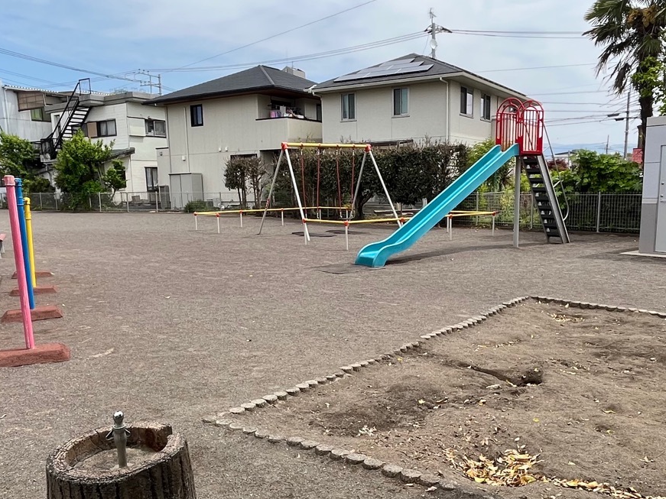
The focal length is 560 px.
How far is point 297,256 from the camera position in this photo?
1212cm

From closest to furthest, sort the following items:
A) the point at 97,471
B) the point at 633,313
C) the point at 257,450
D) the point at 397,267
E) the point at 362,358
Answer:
the point at 97,471
the point at 257,450
the point at 362,358
the point at 633,313
the point at 397,267

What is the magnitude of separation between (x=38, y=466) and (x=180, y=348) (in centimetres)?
230

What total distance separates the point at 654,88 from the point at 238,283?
13469 mm

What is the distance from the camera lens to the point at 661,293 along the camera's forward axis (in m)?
7.64

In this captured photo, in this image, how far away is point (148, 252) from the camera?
13162 millimetres

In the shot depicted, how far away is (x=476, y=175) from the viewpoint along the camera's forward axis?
1268 centimetres

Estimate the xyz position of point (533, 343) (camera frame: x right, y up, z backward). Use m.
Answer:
(1.94, -0.91, -5.38)

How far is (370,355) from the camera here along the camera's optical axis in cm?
502

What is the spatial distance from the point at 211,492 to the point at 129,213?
29758 millimetres

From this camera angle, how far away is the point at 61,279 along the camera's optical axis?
941 cm

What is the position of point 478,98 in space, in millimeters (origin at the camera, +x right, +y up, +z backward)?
(6498, 6734, -24995)

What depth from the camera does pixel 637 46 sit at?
17975 mm

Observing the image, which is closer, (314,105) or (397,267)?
(397,267)

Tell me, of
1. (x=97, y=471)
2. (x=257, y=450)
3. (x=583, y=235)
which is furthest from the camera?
(x=583, y=235)

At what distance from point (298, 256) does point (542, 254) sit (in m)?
5.26

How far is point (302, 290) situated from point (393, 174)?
12016 millimetres

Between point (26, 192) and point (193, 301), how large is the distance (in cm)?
3471

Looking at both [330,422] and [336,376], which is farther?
[336,376]

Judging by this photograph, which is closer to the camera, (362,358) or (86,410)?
(86,410)

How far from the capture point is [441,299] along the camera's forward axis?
24.5 feet

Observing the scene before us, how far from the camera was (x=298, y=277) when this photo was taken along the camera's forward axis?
9.41 meters

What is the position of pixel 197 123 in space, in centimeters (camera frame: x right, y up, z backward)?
(-733, 683, -3035)
